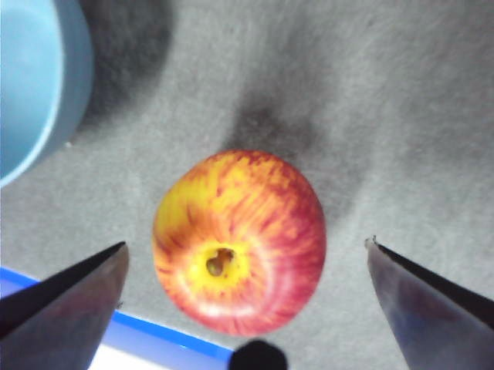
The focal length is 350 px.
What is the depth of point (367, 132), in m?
0.174
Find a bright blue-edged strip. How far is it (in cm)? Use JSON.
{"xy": [208, 348], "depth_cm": 21.6}
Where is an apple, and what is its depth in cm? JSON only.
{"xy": [239, 229], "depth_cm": 11.9}
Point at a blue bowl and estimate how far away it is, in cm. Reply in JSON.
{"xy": [47, 50], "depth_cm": 18.7}
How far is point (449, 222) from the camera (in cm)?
17.9
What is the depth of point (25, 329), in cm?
7.5
